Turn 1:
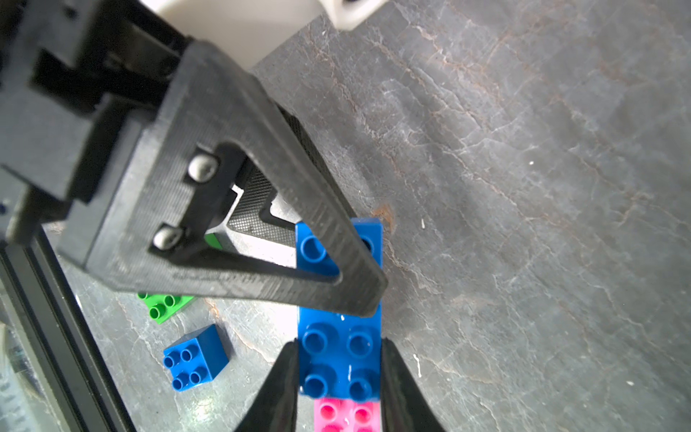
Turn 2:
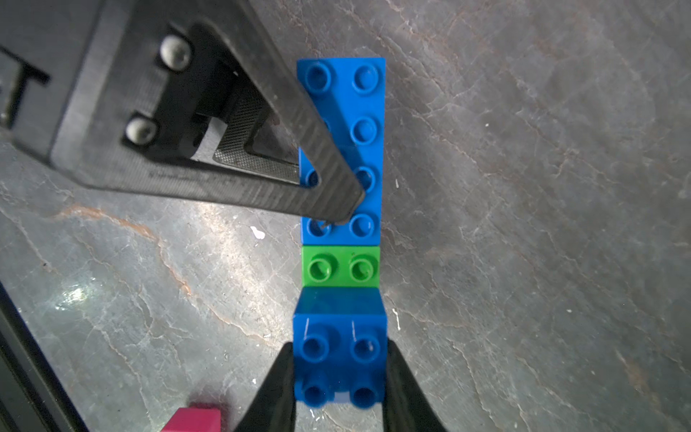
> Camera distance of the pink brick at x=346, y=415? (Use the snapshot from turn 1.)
93 millimetres
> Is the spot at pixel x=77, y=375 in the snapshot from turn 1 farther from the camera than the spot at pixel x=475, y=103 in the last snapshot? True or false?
true
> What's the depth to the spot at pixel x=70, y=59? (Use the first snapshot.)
50 millimetres
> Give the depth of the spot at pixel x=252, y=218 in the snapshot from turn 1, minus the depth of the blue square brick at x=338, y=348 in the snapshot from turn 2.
49 millimetres
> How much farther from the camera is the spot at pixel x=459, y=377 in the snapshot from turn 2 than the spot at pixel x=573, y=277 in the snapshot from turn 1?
30 millimetres
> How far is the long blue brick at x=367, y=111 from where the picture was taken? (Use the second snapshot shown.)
86 millimetres
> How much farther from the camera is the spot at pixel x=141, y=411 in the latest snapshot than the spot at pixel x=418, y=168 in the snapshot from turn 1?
26 millimetres
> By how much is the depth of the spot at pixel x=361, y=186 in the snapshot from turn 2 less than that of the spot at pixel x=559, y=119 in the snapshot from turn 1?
59 millimetres
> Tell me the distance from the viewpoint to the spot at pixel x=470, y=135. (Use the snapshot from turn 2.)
168 millimetres
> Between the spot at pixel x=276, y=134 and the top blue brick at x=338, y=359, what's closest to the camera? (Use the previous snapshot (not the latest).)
the spot at pixel x=276, y=134
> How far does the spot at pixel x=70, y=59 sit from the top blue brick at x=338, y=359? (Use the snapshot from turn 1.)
104 millimetres
